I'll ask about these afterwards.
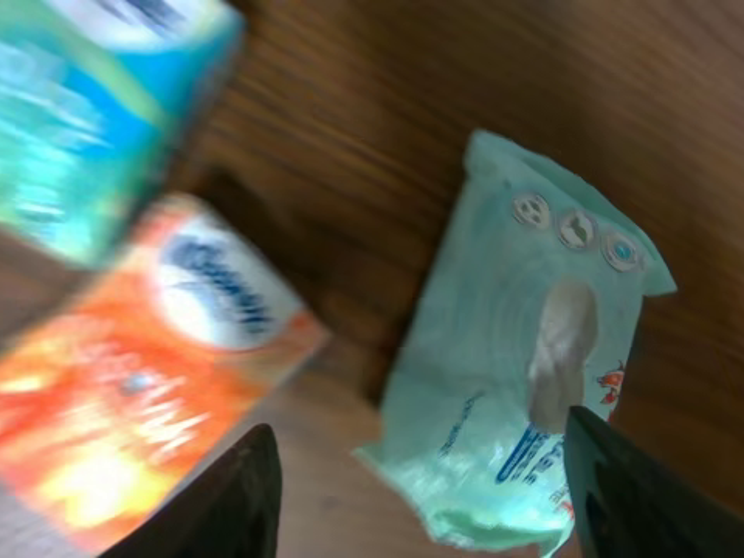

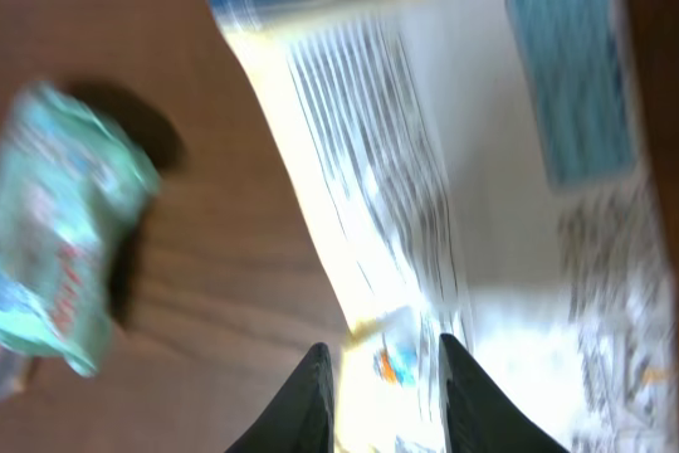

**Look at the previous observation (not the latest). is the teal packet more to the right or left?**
Right.

